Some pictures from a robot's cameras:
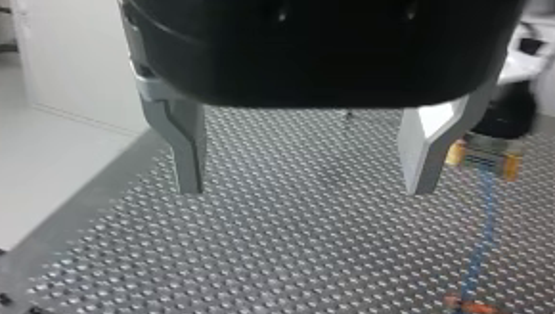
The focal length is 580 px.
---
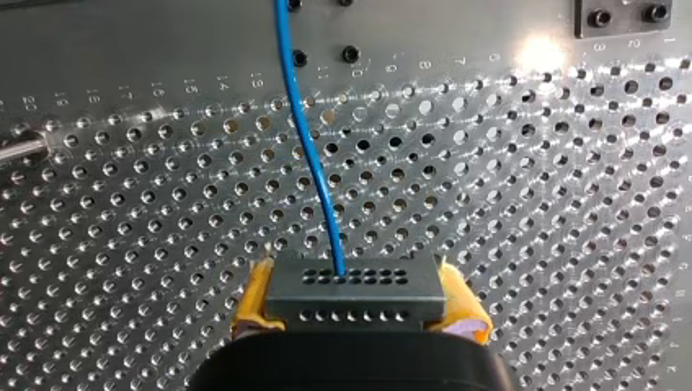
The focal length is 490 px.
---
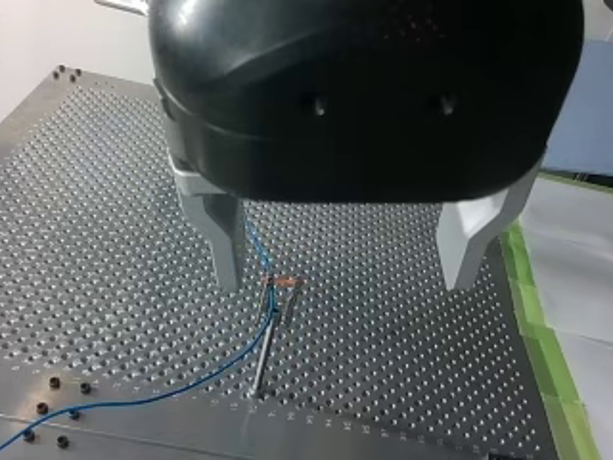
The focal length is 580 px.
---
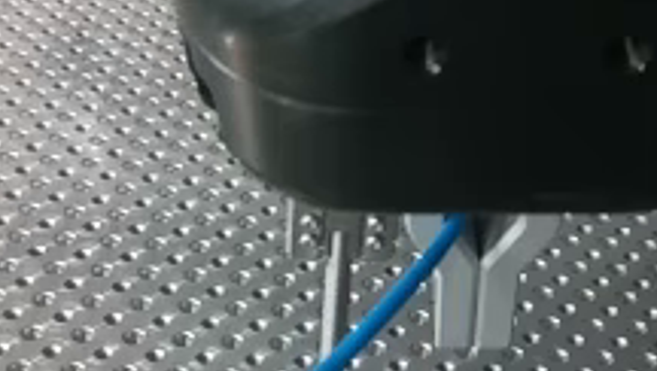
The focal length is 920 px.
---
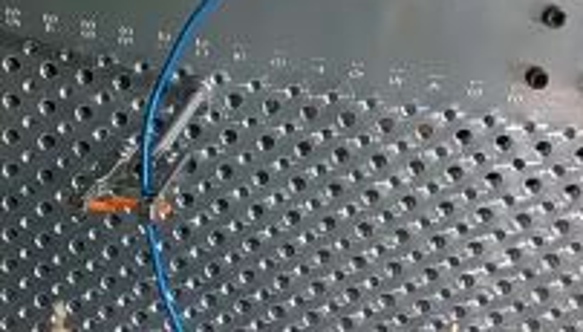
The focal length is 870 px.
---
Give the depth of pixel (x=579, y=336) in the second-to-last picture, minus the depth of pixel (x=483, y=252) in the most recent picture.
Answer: -7.6 centimeters
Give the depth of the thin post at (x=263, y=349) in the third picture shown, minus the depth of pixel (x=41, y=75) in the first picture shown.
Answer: -142.7 centimeters
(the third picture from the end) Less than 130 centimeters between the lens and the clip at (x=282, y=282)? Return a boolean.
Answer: True
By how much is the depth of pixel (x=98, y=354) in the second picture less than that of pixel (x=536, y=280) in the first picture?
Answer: 30.7 centimeters
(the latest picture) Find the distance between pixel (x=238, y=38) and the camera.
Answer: 44.7 centimeters
